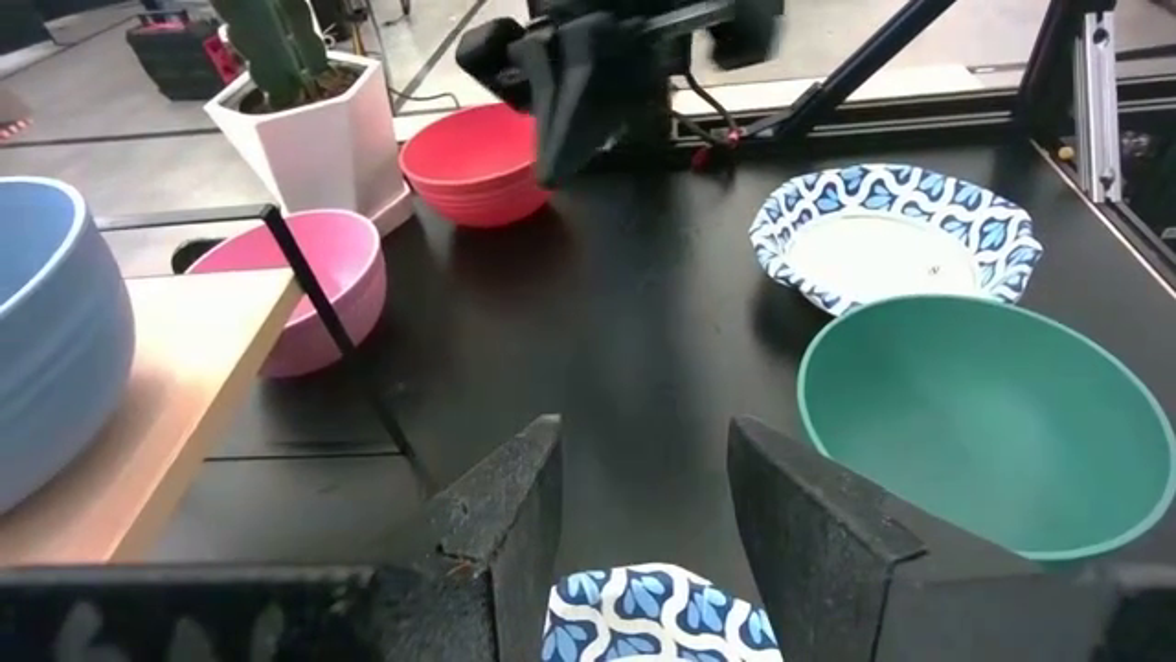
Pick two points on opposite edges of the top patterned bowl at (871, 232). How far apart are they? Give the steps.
True size ~ 18.5 cm
Opposite edges: (754, 247), (1031, 226)
Apparent size = sqrt((1031 - 754)**2 + (247 - 226)**2) = 278 px
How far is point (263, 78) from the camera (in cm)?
48.6
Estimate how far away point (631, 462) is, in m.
0.361
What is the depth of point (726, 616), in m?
0.249
